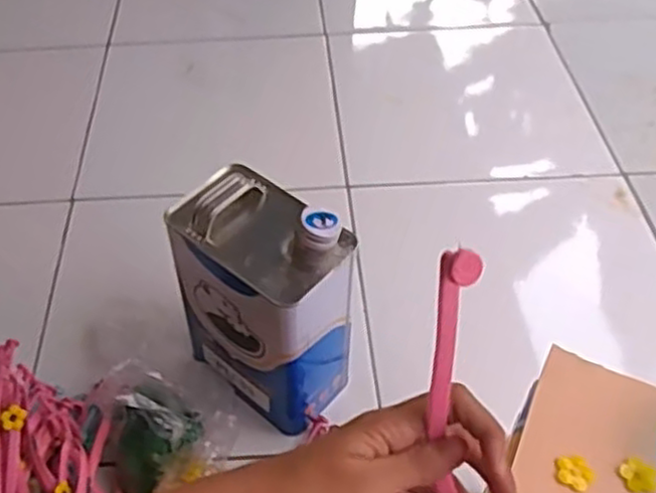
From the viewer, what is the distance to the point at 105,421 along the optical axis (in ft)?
2.407

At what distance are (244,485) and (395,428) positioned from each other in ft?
0.240

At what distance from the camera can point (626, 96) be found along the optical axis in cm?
112.9

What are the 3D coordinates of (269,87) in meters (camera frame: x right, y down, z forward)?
(-0.109, -0.292, 1.281)

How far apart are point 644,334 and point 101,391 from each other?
0.650m

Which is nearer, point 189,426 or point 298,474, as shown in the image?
point 298,474

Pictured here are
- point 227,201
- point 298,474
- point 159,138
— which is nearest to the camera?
point 298,474

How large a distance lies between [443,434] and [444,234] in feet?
2.256

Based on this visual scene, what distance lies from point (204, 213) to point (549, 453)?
344 millimetres

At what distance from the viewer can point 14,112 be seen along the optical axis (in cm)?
121.9

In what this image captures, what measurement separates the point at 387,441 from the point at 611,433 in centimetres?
25.0

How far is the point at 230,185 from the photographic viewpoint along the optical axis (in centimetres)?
66.5

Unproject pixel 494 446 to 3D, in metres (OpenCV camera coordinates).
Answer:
(0.072, 0.087, 0.320)

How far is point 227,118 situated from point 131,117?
18.0 centimetres

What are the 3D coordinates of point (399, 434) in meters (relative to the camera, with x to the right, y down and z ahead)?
(0.032, 0.085, 0.332)

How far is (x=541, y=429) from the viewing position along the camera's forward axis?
0.518 meters

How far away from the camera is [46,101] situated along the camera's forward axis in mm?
1246

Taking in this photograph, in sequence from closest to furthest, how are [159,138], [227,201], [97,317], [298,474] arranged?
[298,474]
[227,201]
[97,317]
[159,138]

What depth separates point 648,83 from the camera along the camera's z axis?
115.0 centimetres

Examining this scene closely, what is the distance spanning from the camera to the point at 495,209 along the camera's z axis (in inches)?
39.31

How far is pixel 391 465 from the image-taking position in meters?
0.324

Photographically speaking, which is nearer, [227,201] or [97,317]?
[227,201]

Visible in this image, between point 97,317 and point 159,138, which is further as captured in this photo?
point 159,138
